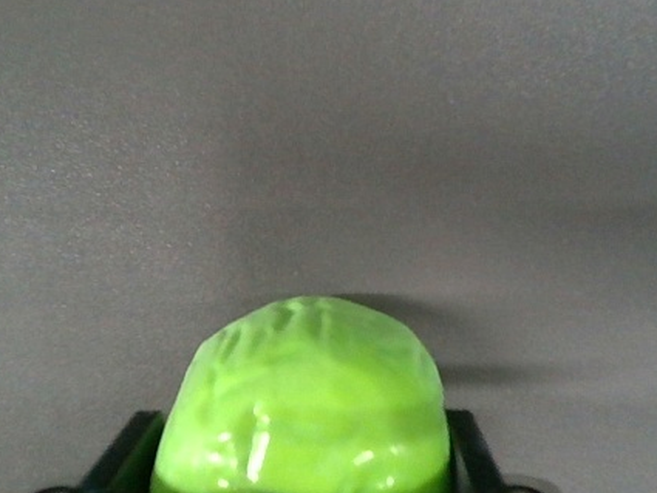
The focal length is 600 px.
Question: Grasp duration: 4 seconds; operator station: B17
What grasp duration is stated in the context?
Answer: The stated grasp duration is 4 seconds.

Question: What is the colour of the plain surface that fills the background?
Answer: Grey

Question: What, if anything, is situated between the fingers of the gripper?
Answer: A bright green, rounded object

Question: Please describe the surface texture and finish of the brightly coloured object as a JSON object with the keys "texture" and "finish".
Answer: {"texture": "wrinkled", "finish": "glossy"}

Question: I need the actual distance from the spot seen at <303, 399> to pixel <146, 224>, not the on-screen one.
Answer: It comes to 3.1 in.

